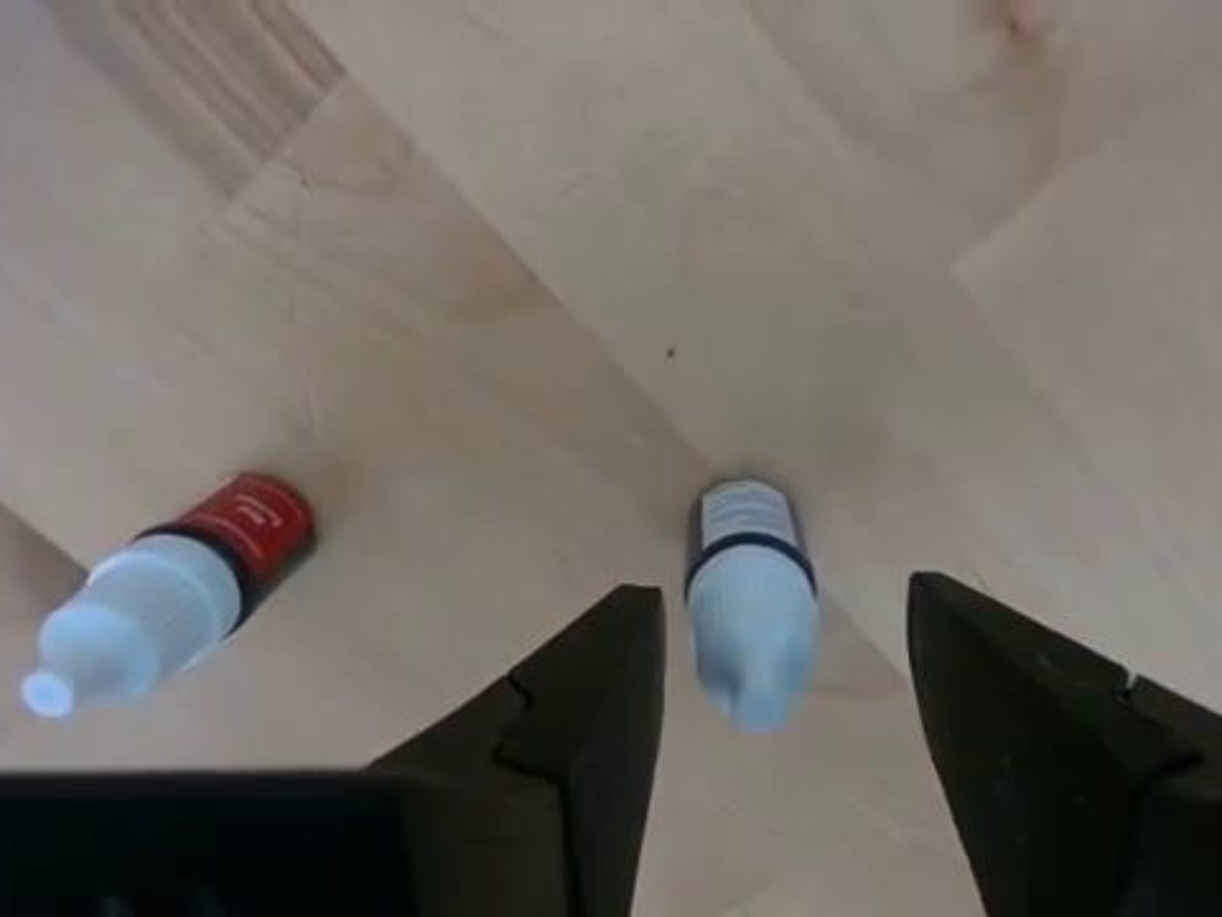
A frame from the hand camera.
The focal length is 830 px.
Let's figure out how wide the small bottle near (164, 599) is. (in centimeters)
The width of the small bottle near (164, 599) is 1.7 centimeters.
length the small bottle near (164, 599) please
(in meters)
Lengthwise, the small bottle near (164, 599) comes in at around 0.045 meters.
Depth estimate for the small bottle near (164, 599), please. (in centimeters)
The small bottle near (164, 599) has a depth from the camera of 10.1 centimeters.
